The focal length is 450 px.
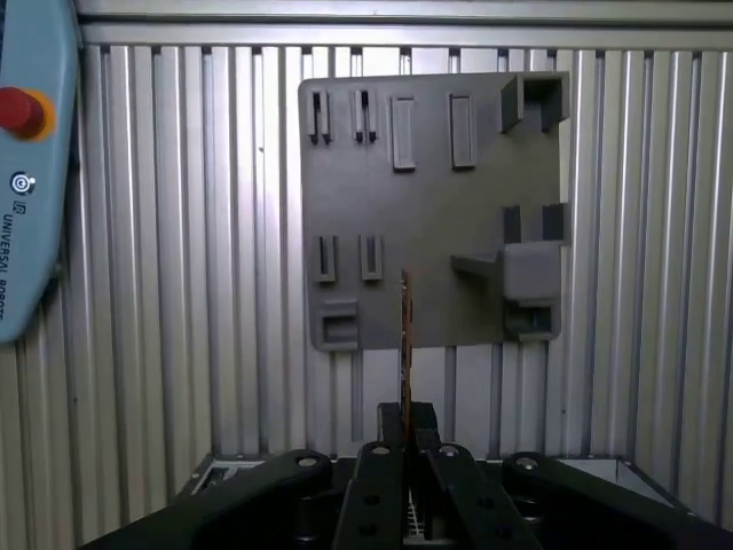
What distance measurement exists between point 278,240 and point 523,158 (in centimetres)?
20.7

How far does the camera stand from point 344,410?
37.8 cm

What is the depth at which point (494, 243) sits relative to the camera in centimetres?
36.3

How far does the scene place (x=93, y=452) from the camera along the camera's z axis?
0.38m

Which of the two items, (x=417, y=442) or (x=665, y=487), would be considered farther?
(x=665, y=487)

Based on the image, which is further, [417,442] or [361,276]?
[361,276]

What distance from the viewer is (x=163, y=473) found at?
0.38m

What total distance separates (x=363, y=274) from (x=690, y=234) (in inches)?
10.87

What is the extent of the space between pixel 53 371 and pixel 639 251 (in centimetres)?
49.7

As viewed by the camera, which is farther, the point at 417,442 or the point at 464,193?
the point at 464,193

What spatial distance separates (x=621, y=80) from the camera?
14.39 inches

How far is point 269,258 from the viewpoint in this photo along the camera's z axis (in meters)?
0.37

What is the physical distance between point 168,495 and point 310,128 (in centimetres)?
32.5

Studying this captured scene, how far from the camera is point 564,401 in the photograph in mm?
382

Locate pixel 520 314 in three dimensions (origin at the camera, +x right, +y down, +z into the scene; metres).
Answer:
(0.120, 0.027, 0.354)

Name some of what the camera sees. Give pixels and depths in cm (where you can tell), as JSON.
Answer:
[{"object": "ram", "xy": [406, 338]}, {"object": "teach pendant", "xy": [33, 172], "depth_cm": 32.6}, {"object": "plate", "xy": [430, 218], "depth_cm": 36.1}]

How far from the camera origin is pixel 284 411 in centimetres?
37.8

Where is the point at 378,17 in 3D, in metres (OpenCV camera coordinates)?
(0.009, -0.207, 0.356)
